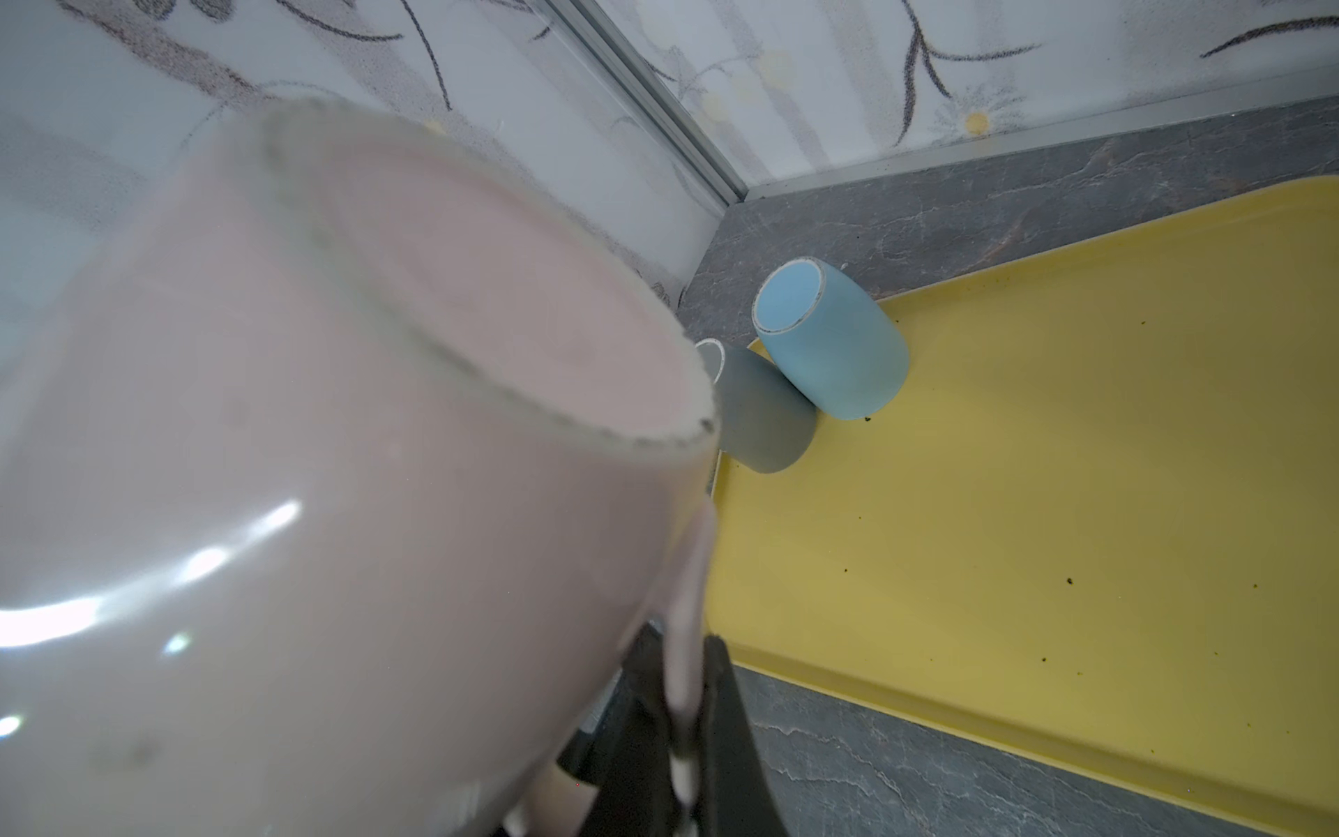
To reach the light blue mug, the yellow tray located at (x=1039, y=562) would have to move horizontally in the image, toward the left.
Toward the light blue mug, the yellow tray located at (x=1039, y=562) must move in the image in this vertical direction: up.
